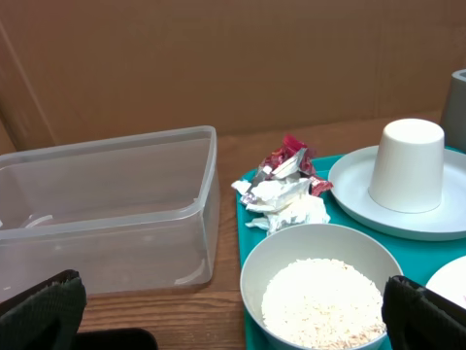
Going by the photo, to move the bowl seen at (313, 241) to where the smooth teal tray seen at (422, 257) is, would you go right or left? Right
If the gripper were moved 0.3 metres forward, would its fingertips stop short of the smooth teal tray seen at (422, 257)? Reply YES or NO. NO
